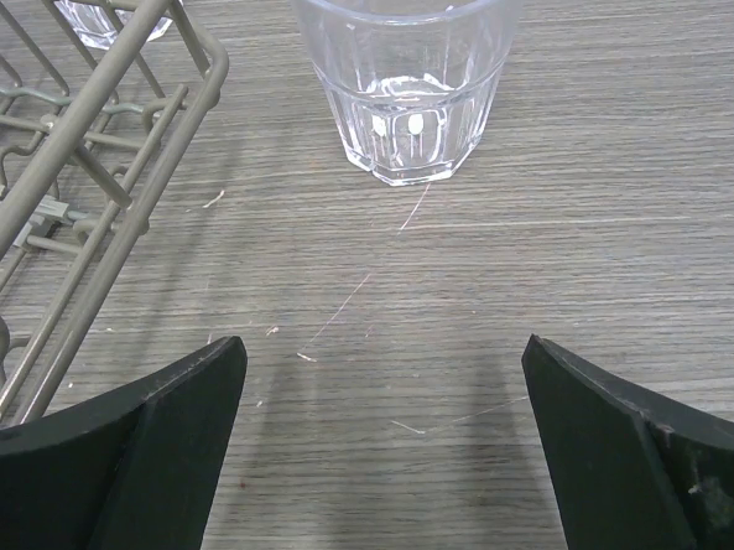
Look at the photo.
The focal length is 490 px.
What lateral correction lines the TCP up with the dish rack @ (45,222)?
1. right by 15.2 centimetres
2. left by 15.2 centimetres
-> 2
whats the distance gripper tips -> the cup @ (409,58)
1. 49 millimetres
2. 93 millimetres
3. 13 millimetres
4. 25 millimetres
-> 2
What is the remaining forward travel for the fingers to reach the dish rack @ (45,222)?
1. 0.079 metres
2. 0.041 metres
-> 1
